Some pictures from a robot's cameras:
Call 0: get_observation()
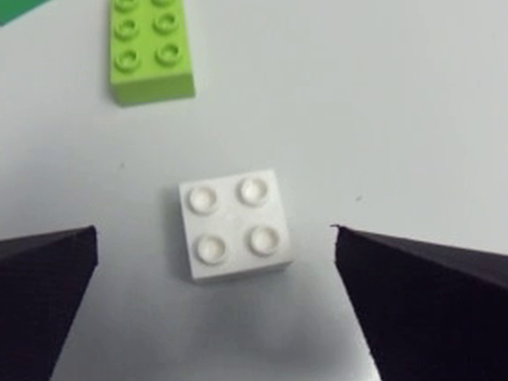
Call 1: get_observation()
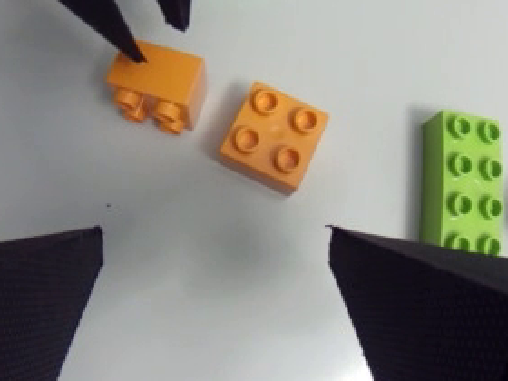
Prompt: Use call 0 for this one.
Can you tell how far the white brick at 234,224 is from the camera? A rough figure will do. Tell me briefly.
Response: Around 5 inches.

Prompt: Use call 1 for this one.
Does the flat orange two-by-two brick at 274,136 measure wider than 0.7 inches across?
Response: Yes.

